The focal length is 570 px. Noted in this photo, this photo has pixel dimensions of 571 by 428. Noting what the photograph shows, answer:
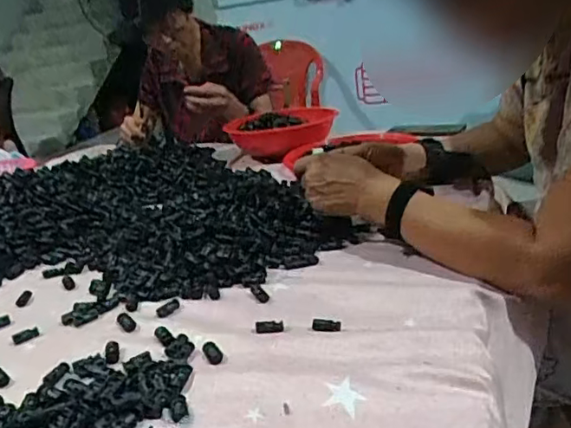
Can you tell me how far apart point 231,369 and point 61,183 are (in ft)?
1.878

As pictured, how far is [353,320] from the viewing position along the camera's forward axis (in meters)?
0.544

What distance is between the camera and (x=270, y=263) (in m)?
0.676

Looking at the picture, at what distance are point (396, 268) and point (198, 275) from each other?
0.226 metres

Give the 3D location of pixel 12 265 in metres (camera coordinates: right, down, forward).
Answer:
(-0.373, 0.071, 0.767)

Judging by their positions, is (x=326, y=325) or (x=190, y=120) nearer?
(x=326, y=325)

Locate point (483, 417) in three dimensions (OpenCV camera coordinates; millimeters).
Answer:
(142, 146, 413)

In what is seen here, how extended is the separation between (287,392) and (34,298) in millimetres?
386

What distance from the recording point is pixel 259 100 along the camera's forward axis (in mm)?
1265

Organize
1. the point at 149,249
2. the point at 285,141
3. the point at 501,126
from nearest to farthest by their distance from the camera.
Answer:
the point at 149,249 → the point at 501,126 → the point at 285,141

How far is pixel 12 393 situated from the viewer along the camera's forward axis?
50.7cm

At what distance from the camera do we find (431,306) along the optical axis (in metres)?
0.544

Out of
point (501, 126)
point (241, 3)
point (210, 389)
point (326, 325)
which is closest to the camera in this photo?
point (210, 389)

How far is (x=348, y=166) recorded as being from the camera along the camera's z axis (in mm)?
697

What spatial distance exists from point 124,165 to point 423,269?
612 mm

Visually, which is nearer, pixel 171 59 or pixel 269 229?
pixel 269 229

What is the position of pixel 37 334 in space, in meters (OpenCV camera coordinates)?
(-0.265, 0.129, 0.602)

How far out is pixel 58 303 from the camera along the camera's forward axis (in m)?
0.664

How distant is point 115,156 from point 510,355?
0.763 m

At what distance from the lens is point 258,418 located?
1.438 feet

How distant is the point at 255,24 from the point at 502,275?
186.1 cm

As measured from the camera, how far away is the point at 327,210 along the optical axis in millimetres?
704

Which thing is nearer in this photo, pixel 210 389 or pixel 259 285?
pixel 210 389
